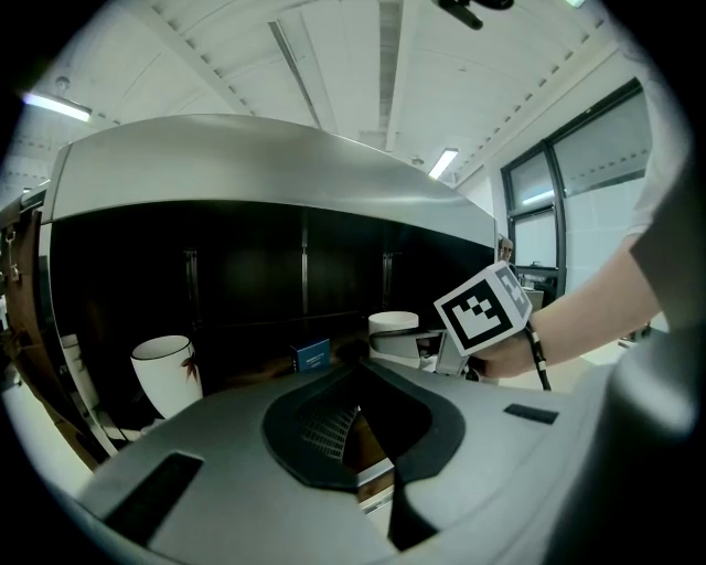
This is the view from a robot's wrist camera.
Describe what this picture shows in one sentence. A fisheye view over a grey gripper shows white cup-like containers and a small blue box in front of a dark-backed metal unit, with a person's arm reaching in from the right beside a cube bearing black-and-white markers.
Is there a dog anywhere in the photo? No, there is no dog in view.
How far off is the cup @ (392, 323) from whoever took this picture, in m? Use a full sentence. The cup @ (392, 323) sits 0.23 m from the camera.
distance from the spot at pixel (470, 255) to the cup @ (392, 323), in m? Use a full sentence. The 3D distance between the spot at pixel (470, 255) and the cup @ (392, 323) comes to 0.34 m.
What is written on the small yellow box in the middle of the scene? The small box is blue, not yellow.
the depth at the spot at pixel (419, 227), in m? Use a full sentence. The spot at pixel (419, 227) sits 0.19 m from the camera.
